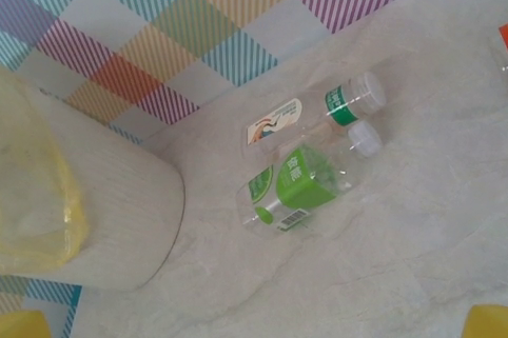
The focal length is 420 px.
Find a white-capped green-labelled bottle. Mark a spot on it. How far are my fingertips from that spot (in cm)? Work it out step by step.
Where the fingertips would meet: at (254, 329), depth ≈ 9.3 cm
White-capped green-labelled bottle: at (317, 172), depth ≈ 40.3 cm
Forward = object depth − fingertip depth = 40.3 − 9.3 = 31.0 cm
Right of the fingertips ≈ 6.6 cm
Down from the fingertips ≈ -3.6 cm
Straight-line distance = √(forward² + right² + down²) = √(31.0² + 6.6² + (-3.6)²) = 31.9 cm
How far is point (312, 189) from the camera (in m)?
0.40
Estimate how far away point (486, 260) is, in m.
0.31
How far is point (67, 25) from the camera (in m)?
0.57
